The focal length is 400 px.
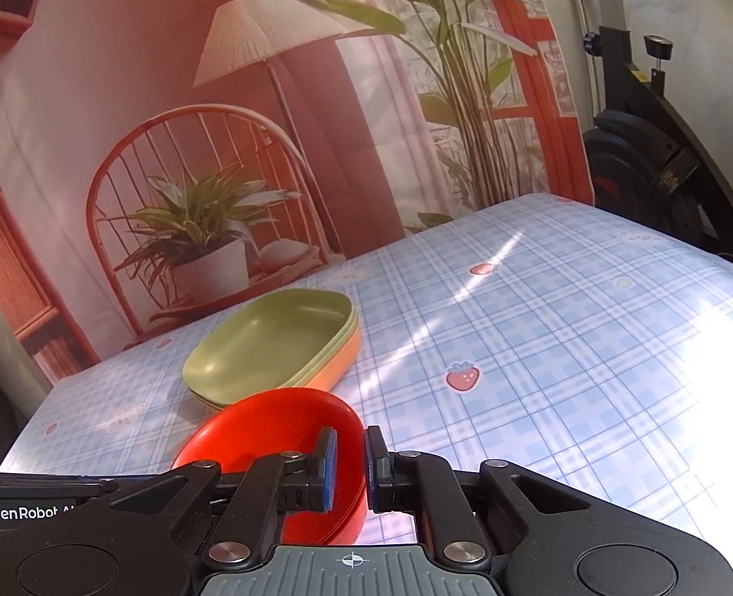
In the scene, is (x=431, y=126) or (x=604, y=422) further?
(x=431, y=126)

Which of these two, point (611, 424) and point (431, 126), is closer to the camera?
point (611, 424)

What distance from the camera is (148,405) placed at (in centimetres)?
39.2

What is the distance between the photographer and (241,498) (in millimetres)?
70

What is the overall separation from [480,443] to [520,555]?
18.4 centimetres

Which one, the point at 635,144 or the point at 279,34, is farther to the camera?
the point at 635,144

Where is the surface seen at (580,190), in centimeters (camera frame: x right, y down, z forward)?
(40.8, -21.5, 67.0)

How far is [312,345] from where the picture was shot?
35.2cm

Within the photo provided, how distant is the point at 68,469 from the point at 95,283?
16.11 inches

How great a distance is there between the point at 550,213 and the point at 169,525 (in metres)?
0.524

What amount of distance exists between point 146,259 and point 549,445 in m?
0.666

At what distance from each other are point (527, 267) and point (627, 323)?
0.133 meters

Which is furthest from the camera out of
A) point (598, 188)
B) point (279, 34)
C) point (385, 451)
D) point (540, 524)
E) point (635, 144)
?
point (598, 188)

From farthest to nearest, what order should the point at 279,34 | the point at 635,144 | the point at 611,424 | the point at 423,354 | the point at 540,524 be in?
1. the point at 635,144
2. the point at 279,34
3. the point at 423,354
4. the point at 611,424
5. the point at 540,524

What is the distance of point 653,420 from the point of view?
7.29 inches

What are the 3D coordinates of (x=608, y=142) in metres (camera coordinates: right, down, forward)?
(0.497, -0.333, 0.667)

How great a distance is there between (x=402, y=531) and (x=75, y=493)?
0.178m

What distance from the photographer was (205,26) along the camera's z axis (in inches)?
18.76

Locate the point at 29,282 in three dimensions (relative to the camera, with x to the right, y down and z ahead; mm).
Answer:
(-667, -54, 586)

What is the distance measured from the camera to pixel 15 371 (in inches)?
40.77

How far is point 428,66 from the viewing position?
1.846ft

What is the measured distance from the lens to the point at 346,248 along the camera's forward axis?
0.692 metres

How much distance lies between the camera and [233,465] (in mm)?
187
